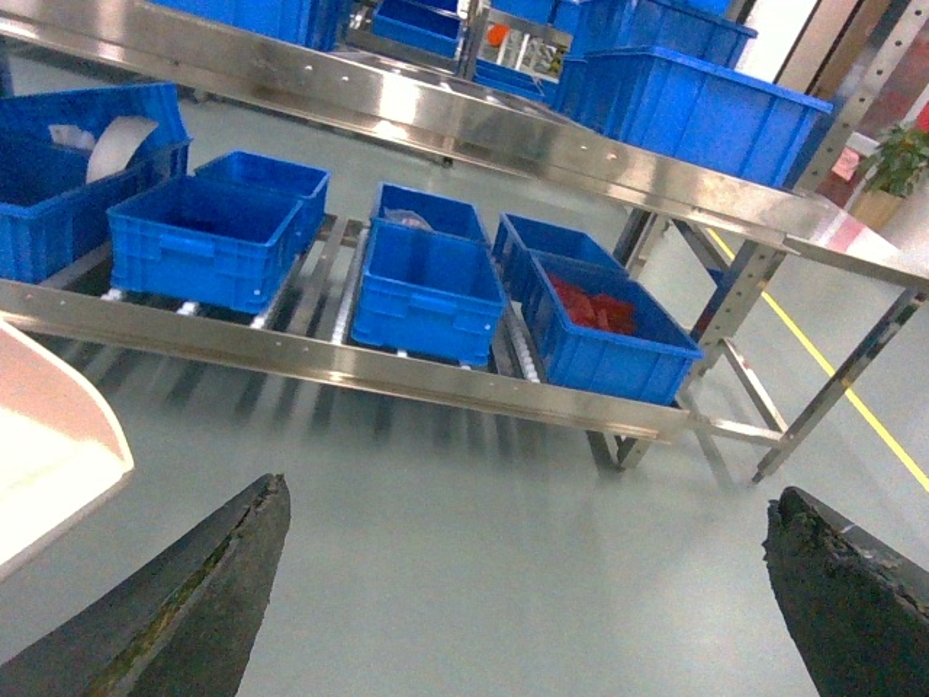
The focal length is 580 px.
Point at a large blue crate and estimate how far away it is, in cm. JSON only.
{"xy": [430, 298], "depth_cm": 123.5}
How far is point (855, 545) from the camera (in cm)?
8.1
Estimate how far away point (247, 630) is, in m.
0.087
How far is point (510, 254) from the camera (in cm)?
186.8
